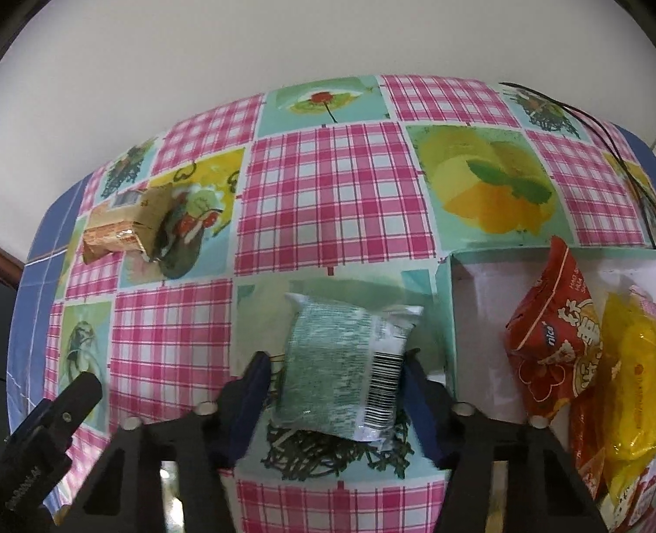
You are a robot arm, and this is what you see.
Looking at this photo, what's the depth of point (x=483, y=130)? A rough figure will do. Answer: 177 millimeters, roughly.
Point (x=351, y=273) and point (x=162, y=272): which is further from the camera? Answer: Point (x=162, y=272), by depth.
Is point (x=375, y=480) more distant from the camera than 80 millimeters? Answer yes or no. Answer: yes
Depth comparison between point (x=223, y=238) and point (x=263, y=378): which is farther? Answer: Point (x=223, y=238) is deeper.
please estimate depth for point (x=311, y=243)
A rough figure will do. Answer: Estimated at 159 millimeters.
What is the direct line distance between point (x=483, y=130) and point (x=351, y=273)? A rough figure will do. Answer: Somewhere around 169 millimeters.
